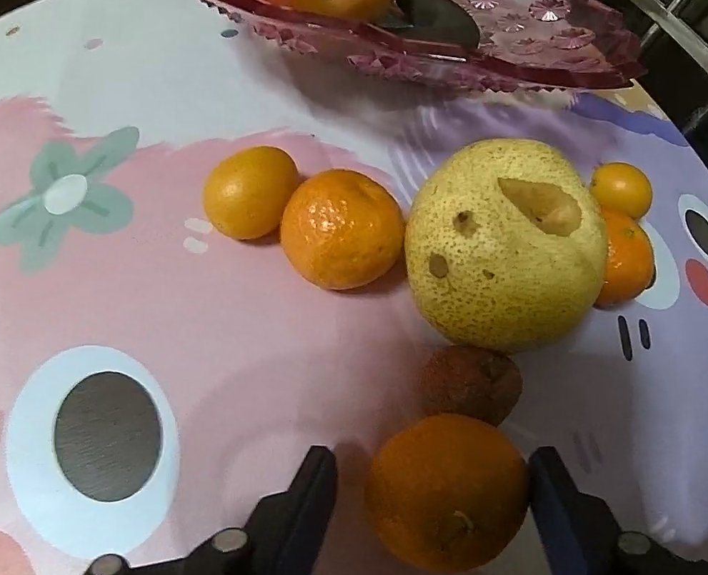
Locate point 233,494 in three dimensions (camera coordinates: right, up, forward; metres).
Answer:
(-0.038, -0.060, 0.117)

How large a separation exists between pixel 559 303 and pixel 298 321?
83mm

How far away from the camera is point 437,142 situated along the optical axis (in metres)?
0.204

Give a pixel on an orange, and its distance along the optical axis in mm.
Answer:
(447,491), 93 mm

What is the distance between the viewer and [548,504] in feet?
0.285

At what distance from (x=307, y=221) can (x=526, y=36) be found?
0.225 m

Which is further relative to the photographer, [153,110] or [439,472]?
[153,110]

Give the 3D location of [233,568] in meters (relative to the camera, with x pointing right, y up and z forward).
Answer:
(-0.024, -0.050, 0.067)

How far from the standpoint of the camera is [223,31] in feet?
0.732

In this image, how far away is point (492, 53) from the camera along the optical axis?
0.828 feet

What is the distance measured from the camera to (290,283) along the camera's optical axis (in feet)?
0.504

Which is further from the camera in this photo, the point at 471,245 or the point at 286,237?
the point at 286,237

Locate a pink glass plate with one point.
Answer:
(536, 13)

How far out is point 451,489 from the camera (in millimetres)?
93

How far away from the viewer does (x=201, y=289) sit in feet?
0.481

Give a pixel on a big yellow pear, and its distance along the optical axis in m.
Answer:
(504, 245), 0.108 m

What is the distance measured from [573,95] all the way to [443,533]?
294 millimetres

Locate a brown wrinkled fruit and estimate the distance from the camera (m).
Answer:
(472, 384), 0.121 m

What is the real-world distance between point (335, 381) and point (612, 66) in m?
0.196

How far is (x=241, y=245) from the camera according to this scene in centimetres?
15.7

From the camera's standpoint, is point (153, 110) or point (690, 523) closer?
point (690, 523)
